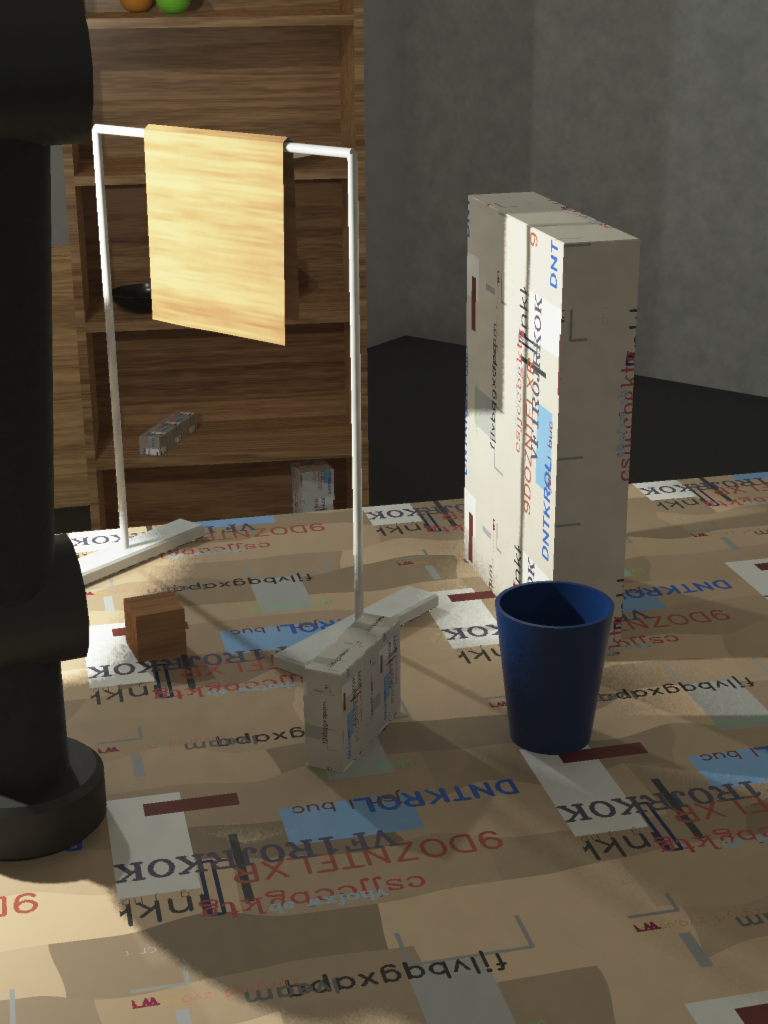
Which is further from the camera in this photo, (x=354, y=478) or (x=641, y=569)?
(x=641, y=569)

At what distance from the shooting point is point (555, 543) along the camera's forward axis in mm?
1109

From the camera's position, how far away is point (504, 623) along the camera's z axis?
0.99m

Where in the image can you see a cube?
(155, 626)

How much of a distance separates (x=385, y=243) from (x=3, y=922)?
430.4cm

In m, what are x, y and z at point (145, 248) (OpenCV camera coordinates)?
(-0.479, -0.529, 3.166)

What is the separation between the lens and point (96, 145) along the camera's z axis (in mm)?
1211

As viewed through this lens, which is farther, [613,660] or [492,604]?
[492,604]

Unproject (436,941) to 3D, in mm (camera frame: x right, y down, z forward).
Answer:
(28, 226, 828)

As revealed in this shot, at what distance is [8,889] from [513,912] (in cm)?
28.0

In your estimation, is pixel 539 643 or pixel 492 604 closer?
pixel 539 643

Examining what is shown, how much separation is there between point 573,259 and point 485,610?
1.024 feet

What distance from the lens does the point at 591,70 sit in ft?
14.85

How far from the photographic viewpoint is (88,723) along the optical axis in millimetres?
1060

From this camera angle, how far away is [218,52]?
3057 mm

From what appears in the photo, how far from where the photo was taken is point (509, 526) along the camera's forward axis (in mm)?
1204

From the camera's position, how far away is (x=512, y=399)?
1169 millimetres

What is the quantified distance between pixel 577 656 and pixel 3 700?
349 millimetres
